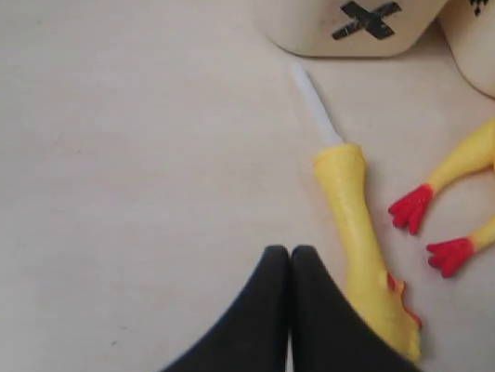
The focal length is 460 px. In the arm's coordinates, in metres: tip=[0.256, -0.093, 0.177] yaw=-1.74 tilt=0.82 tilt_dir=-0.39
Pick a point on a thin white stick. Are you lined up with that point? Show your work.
Thin white stick: pixel (332, 139)
Where the gripper would land if it went straight down: (217, 333)
Gap right in the image ≈ 0.082 m
Gap up in the image ≈ 0.149 m
Image right, in the arm's axes = (cos(yaw), sin(yaw)) = (cos(-1.74), sin(-1.74)) = (-0.168, -0.986)
Image up, in the arm's axes = (-sin(yaw), cos(yaw)) = (0.986, -0.168)
Move = gap right × image right + gap up × image up = 0.082 × (-0.168, -0.986) + 0.149 × (0.986, -0.168) = (0.133, -0.106) m
Goal = tip + move = (0.256, -0.093) + (0.133, -0.106) = (0.389, -0.199) m
Distance to move = √(0.133² + (-0.106)²) = 0.170 m
Lined up (within 0.02 m)? 0.170 ≥ 0.02, so no
